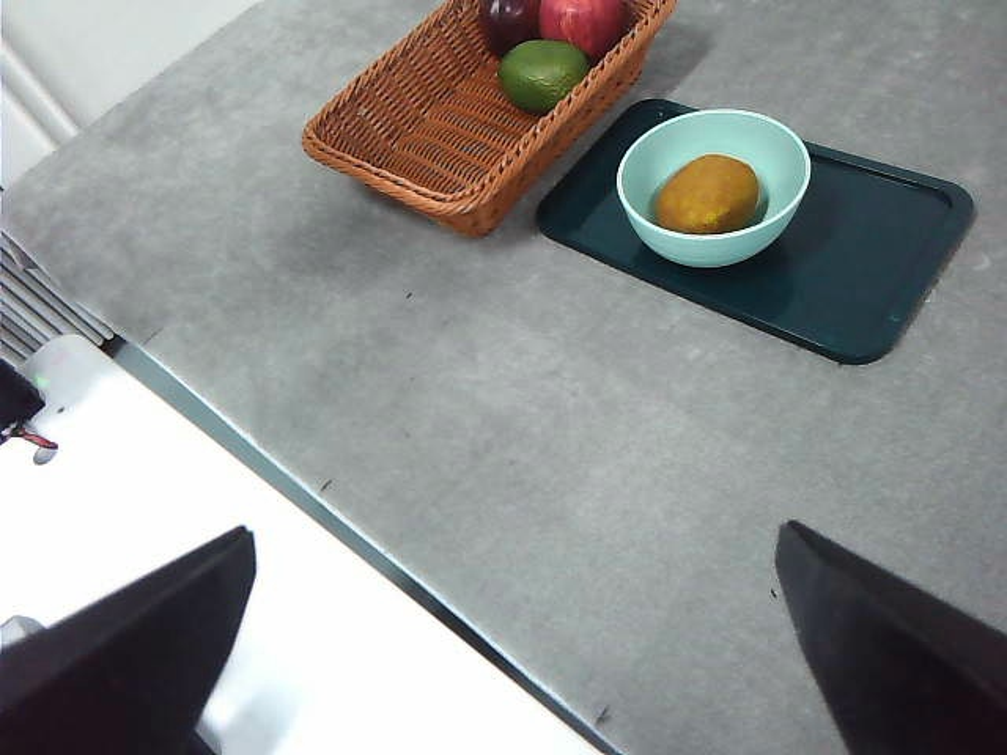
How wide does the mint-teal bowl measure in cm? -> 11.6
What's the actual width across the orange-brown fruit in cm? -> 6.4
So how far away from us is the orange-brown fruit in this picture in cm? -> 45.7
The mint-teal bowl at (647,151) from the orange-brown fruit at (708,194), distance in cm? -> 6.1
